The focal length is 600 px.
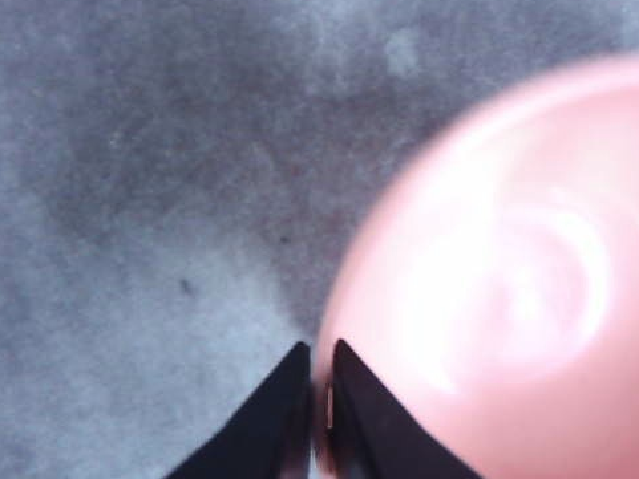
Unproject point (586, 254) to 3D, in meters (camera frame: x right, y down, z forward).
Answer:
(0.069, 0.004, 0.156)

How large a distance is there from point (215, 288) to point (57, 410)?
0.163 ft

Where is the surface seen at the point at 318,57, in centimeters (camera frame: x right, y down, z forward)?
(0.0, -4.8, 15.7)

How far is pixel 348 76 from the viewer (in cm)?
15.8

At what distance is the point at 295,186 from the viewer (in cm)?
15.9

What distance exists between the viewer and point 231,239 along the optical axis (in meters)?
0.158

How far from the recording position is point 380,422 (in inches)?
3.50

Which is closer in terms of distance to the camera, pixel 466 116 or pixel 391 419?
pixel 391 419

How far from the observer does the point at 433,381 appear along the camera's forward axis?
0.511 ft

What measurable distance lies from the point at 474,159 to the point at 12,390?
0.128 meters

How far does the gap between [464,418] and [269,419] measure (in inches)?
3.12

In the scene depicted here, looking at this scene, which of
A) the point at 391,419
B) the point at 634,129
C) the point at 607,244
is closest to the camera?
the point at 391,419

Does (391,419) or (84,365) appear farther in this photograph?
(84,365)

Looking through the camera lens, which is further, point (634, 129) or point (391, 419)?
point (634, 129)

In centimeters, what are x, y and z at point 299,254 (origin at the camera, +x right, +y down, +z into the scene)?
(-0.5, 0.4, 16.2)

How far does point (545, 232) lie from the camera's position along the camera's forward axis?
0.508ft

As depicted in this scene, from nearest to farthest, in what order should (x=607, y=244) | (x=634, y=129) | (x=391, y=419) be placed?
(x=391, y=419), (x=634, y=129), (x=607, y=244)

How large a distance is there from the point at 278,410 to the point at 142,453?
3.31 inches

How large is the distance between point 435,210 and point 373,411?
70mm

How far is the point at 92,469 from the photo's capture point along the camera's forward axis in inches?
6.27

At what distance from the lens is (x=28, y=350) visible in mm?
153

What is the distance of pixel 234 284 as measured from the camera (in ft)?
0.524
